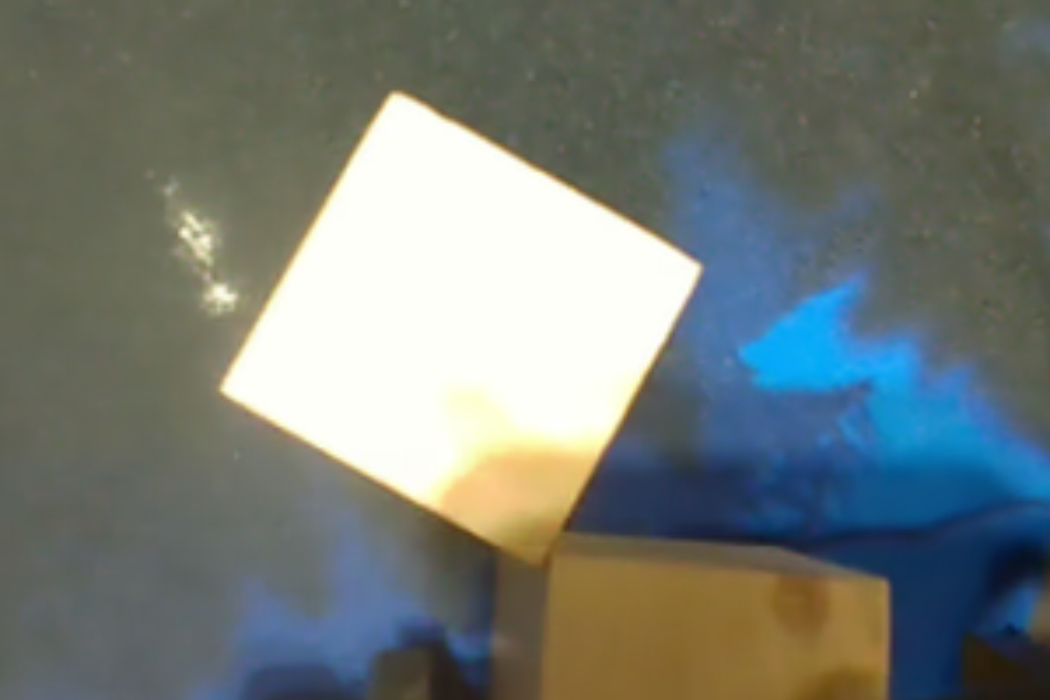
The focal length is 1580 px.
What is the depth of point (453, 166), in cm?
21.8
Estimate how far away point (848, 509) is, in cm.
26.9
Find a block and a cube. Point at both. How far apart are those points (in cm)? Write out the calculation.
Block: pixel (477, 299), depth ≈ 21.8 cm
Cube: pixel (687, 649), depth ≈ 21.8 cm
Offset across the image ≈ 5.6 cm
Depth offset = 21.8 - 21.8 = 0.0 cm
Distance = √(offset across the image² + depth offset²) = √(5.6² + 0.0²) = 5.6 cm
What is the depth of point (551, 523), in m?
0.217
